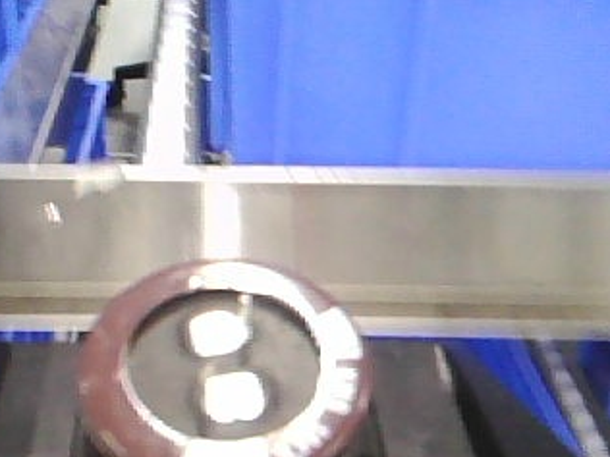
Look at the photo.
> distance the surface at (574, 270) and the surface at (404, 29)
Approx. 16.7 cm.
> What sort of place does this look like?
An industrial or storage area
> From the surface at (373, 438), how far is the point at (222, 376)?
Approx. 1.6 cm.
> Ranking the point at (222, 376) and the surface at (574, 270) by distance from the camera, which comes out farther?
The surface at (574, 270).
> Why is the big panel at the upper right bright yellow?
It isn't yellow; it's blue.
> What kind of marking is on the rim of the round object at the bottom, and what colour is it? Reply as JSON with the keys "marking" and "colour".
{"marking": "blurry printed lettering", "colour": "white"}
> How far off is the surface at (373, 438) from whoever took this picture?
Approx. 9.7 cm.
